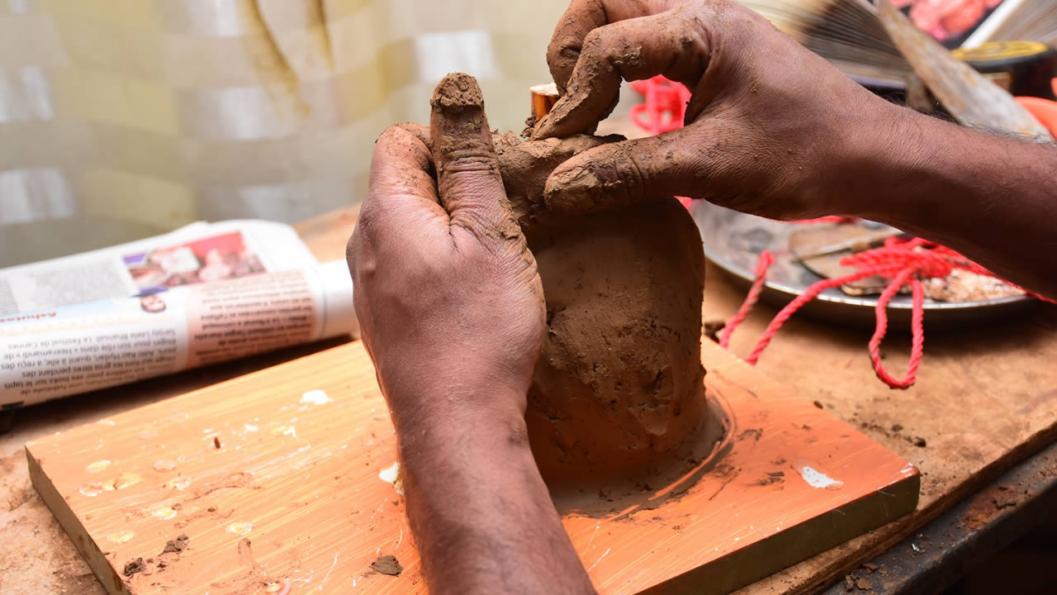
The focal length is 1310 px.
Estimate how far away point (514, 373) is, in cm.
57.8
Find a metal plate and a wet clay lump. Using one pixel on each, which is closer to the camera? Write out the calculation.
Metal plate: at (792, 277), depth ≈ 90.0 cm
Wet clay lump: at (603, 316), depth ≈ 62.2 cm
Depths: 62.2 < 90.0
Closer to the camera: wet clay lump
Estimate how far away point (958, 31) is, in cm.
112.5
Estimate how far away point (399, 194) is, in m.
0.594
